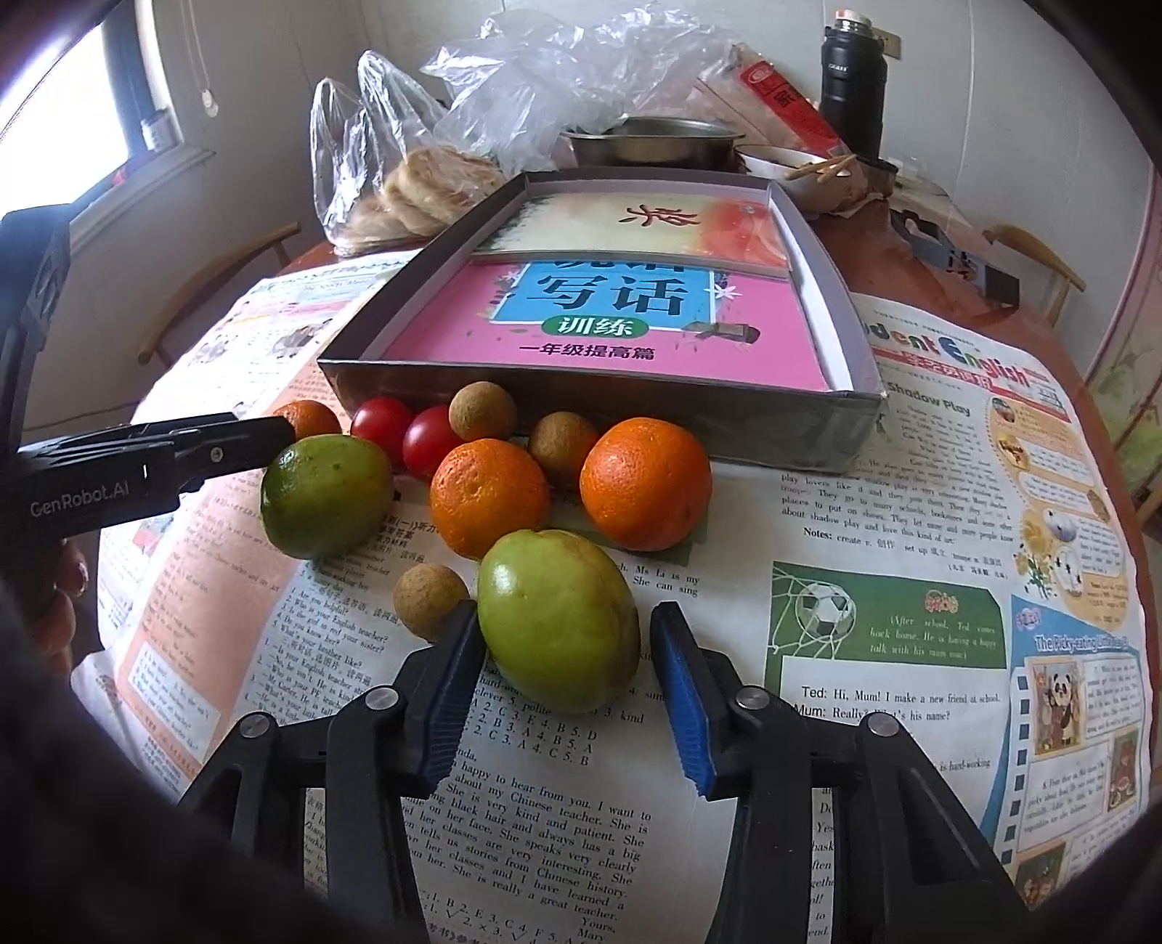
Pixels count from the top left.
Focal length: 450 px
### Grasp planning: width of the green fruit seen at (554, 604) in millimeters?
about 36 mm

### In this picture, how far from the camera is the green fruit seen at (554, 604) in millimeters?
about 97 mm

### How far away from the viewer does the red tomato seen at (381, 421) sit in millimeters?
about 162 mm

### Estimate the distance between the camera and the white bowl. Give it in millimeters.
about 276 mm

